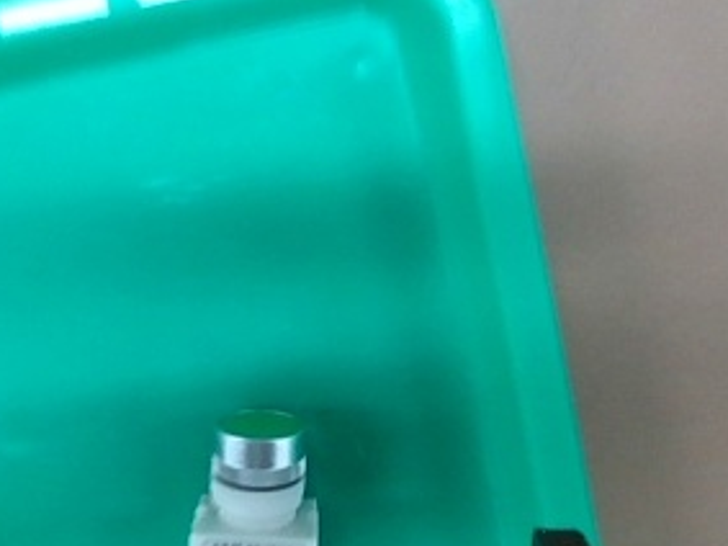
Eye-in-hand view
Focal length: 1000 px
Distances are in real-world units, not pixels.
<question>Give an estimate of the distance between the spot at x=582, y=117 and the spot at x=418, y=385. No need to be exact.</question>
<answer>10 centimeters</answer>
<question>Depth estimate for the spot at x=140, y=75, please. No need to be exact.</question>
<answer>29 centimeters</answer>
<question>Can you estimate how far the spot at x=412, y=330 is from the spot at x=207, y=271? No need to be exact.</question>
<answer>7 centimeters</answer>
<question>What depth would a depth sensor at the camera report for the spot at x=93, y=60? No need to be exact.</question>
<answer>28 centimeters</answer>
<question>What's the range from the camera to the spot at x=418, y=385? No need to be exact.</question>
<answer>32 centimeters</answer>
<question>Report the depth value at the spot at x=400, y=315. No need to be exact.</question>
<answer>31 centimeters</answer>
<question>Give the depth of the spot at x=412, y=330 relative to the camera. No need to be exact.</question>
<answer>31 centimeters</answer>
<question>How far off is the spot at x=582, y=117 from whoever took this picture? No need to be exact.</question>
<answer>30 centimeters</answer>
